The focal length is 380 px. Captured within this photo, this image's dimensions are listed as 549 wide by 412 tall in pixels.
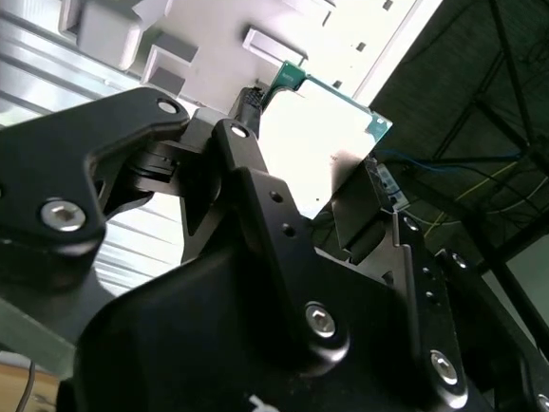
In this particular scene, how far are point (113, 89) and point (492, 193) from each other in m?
1.474

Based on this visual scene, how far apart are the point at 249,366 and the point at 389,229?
0.255 feet

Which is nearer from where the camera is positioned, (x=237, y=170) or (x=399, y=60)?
(x=237, y=170)

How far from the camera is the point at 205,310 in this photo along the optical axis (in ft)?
0.221

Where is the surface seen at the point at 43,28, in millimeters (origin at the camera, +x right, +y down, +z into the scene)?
(-205, -158, 333)

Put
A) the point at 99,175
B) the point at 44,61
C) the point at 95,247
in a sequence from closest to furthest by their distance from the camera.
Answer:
the point at 95,247
the point at 99,175
the point at 44,61

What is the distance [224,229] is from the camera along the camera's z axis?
0.309ft

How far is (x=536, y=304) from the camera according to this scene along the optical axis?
1147 mm

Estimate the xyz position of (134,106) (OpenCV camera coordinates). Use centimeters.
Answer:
(-3.7, -2.6, 10.0)

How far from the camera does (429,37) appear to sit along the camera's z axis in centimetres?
110.8

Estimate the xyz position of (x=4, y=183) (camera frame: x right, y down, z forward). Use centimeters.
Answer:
(-4.5, -0.4, 6.3)

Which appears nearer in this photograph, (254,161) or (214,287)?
(214,287)

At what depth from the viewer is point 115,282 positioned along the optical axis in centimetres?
54.7

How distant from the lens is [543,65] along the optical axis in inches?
45.58

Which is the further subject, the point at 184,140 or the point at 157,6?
the point at 157,6

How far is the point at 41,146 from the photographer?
0.073 metres

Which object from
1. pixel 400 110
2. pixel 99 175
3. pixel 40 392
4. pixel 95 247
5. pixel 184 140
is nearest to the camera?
pixel 95 247

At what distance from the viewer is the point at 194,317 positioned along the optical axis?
2.56 inches

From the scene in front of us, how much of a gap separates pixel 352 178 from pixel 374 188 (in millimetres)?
15

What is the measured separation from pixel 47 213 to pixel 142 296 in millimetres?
21

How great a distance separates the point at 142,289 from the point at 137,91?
64mm

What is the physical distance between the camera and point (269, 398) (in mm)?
60

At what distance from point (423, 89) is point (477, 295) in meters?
1.235
